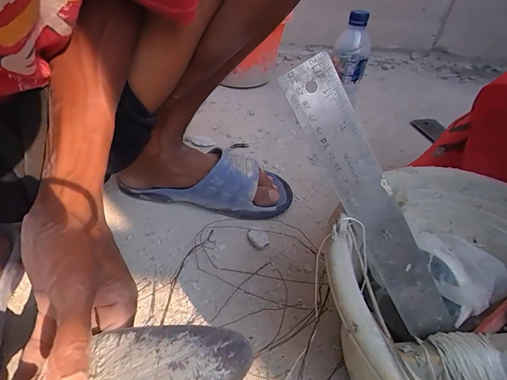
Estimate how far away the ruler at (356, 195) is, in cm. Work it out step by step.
Edges: (301, 64), (430, 335)
Physical size: about 22.7 cm
Size in the image = sqrt((430 - 301)^2 + (335 - 64)^2) = 300 px
Focal length: about 310 px
Depth = focal length * physical size / size in the image = 310 * 22.7 / 300 = 23.5 cm
